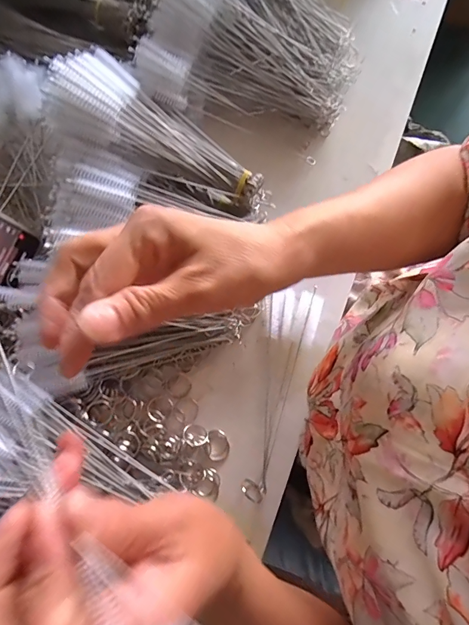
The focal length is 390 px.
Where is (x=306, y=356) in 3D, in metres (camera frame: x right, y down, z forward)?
(0.073, 0.045, 0.400)

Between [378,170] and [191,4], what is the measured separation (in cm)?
25.9

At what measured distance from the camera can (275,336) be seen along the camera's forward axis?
0.389 metres

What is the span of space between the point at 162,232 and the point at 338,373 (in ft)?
0.696

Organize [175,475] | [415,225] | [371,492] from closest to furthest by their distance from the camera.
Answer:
1. [371,492]
2. [415,225]
3. [175,475]

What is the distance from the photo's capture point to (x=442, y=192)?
0.276 metres

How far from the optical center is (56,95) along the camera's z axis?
0.319m

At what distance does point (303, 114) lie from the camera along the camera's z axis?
43.1 cm

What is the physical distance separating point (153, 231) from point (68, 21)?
0.426 metres

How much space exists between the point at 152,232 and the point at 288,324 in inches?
9.57

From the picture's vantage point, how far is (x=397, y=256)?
29.1cm

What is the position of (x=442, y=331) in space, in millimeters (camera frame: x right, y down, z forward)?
(118, 11, 224)

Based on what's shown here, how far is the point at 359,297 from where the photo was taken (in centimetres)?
37.7

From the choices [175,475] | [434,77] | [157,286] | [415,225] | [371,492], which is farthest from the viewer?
[434,77]

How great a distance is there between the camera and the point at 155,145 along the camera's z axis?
35.8 centimetres

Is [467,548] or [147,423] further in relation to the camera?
[147,423]

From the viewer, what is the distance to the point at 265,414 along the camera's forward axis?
0.394 metres

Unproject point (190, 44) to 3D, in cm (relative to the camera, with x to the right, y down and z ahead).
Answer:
(-4.6, -27.9, 40.9)

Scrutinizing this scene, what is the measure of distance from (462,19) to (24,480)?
177.3 cm

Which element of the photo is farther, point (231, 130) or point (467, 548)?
point (231, 130)

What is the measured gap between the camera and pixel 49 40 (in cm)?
43.0

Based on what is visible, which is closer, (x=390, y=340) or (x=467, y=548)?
(x=467, y=548)

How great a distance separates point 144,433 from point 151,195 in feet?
0.736
